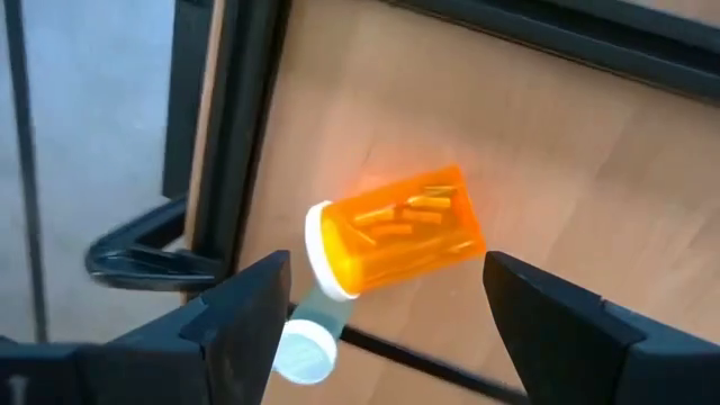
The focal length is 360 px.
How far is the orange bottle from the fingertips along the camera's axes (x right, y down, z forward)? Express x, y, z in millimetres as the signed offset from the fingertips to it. 8, -3, 64
